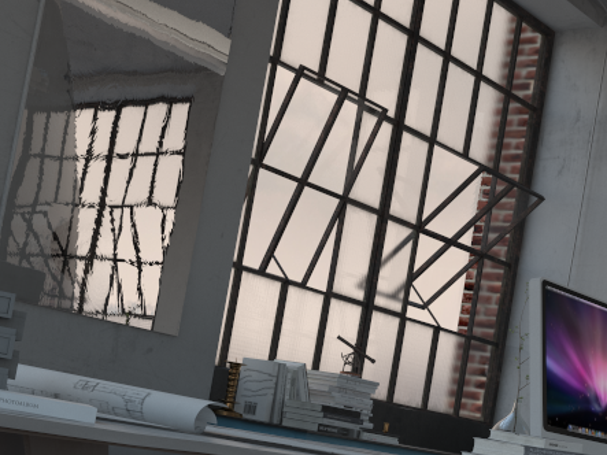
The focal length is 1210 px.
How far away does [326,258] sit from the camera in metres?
37.1

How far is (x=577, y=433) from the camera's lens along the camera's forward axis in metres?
3.39

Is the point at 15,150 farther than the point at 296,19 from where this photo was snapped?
No

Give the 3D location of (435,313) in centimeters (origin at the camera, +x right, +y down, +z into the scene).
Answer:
(399, 261, 3688)

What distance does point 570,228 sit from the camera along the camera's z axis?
21.9 feet

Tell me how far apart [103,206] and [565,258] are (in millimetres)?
3271

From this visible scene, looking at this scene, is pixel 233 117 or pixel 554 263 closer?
pixel 233 117

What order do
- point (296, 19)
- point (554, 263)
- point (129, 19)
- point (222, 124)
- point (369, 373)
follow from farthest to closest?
1. point (554, 263)
2. point (369, 373)
3. point (296, 19)
4. point (222, 124)
5. point (129, 19)

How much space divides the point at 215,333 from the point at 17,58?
131 centimetres

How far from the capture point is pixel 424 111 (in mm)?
6155

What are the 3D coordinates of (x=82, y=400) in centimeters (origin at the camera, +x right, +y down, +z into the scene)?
(-42, 33, 229)

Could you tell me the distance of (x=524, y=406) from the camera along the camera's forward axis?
21.6ft

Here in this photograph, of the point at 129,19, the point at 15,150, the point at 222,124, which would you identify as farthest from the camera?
the point at 222,124

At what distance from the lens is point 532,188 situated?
22.6 feet

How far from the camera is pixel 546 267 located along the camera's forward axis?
22.0 ft

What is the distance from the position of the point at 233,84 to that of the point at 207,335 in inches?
37.7

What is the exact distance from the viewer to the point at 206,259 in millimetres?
4574

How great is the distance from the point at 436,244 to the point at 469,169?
1245 inches

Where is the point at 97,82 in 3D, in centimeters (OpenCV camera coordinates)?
(-69, -49, 414)

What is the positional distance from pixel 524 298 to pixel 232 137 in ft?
8.78

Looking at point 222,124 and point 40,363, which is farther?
point 222,124

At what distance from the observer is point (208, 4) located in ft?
14.9

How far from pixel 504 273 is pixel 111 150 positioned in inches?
126
